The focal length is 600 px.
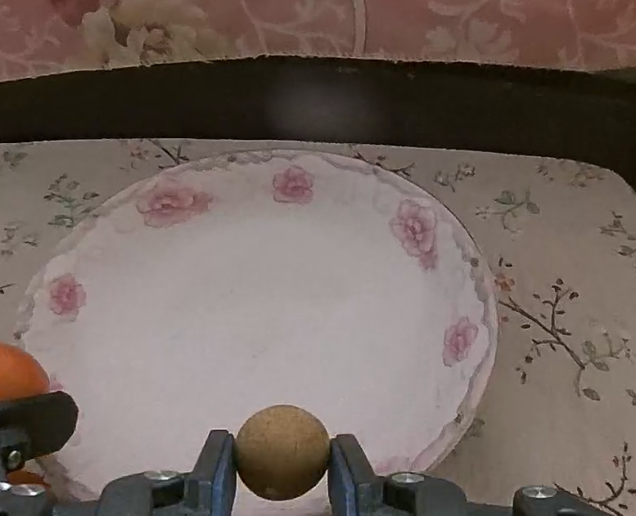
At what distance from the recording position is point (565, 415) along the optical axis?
21.3cm

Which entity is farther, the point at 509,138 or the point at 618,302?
the point at 509,138

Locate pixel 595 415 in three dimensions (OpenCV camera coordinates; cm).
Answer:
(10.7, 5.8, 21.1)

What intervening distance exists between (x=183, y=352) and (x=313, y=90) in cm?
15.9

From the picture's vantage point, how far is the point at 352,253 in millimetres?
264

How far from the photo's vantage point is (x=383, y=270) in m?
0.26

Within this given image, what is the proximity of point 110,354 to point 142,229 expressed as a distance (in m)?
0.06

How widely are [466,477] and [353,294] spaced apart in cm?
8.8

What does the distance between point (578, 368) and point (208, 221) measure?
0.574ft

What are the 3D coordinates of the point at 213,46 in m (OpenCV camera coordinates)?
(-0.054, -0.113, 0.307)

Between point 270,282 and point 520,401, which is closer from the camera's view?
point 520,401

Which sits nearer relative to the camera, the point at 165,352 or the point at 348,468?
the point at 348,468

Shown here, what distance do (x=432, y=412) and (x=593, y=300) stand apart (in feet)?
0.35

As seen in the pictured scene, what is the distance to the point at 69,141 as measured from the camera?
1.168ft

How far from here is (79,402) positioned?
21.3 centimetres

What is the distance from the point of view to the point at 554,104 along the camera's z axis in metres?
0.30

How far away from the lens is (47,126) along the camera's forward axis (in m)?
0.36

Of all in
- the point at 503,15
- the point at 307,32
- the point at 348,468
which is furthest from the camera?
the point at 307,32

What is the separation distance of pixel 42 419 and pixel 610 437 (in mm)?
195

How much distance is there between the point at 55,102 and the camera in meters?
0.34

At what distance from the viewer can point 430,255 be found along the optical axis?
0.24 meters

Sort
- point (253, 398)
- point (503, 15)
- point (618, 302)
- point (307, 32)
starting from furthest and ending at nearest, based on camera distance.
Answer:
1. point (307, 32)
2. point (503, 15)
3. point (618, 302)
4. point (253, 398)

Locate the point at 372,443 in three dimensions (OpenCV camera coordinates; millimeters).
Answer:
(18, 61, 195)
